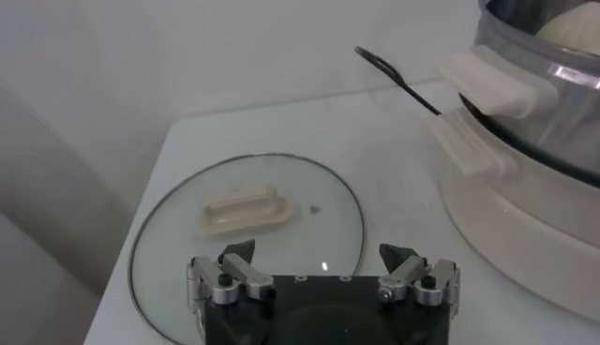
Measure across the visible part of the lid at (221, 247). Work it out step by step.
Physical span ~ 27.8 cm
Endpoints: (130, 289), (348, 189)
Span in pixels = sqrt((348 - 130)**2 + (289 - 189)**2) = 240 px
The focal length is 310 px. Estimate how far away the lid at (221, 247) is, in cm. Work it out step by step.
Depth = focal length * physical span / span in pixels = 310 * 27.8 / 240 = 35.9 cm
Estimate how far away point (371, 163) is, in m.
0.444
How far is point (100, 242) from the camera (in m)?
0.762
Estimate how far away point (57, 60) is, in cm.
49.8
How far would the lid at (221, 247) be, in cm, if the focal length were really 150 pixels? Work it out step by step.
Depth = focal length * physical span / span in pixels = 150 * 27.8 / 240 = 17.4 cm
